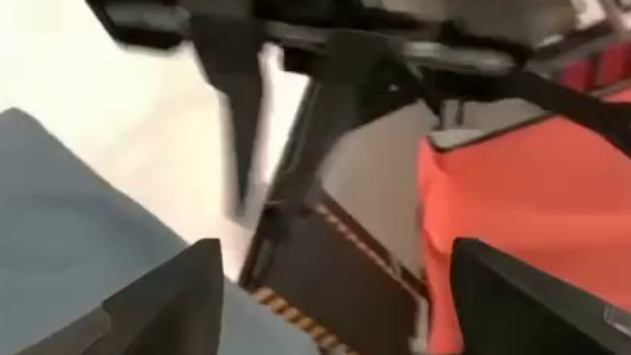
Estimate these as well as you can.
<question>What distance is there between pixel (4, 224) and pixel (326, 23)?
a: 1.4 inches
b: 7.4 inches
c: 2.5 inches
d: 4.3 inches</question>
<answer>b</answer>
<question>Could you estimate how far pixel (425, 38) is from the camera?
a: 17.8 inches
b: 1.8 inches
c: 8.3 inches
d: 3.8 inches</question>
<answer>c</answer>
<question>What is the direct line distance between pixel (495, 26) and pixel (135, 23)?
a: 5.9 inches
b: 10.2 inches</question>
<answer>a</answer>
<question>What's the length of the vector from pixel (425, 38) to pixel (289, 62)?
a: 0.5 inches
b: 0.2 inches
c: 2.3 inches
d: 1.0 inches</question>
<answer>c</answer>
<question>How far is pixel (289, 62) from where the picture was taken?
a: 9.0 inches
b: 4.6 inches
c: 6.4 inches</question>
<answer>a</answer>
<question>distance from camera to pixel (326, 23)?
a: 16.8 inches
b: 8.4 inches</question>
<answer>b</answer>
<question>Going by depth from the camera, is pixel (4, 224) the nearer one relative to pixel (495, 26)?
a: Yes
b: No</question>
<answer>b</answer>
